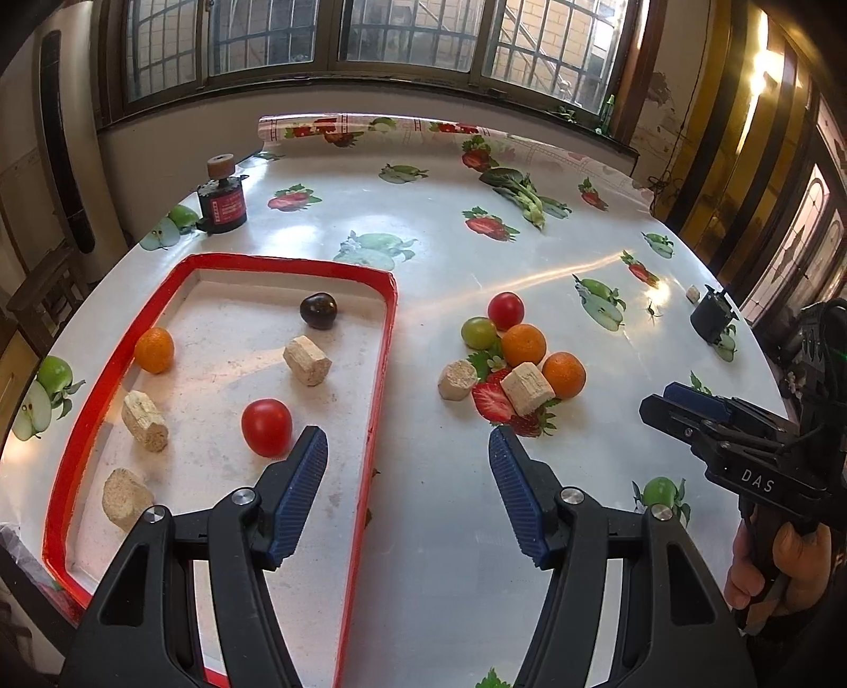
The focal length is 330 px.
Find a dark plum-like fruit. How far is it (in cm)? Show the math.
Pixel: (318, 310)
Edge pixels: (299, 311), (337, 311)
Apparent span = 337 - 299 = 38 px
True span ≈ 2.9 cm
Depth = focal length * true span / apparent span = 330 * 2.9 / 38 = 25.2 cm
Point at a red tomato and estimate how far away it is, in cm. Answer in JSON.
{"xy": [266, 426], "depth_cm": 16.7}
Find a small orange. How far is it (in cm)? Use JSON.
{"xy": [154, 349], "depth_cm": 18.8}
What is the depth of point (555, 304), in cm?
31.4
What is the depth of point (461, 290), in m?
0.31
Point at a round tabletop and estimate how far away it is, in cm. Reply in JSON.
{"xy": [450, 529], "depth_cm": 16.8}
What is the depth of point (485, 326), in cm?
24.9
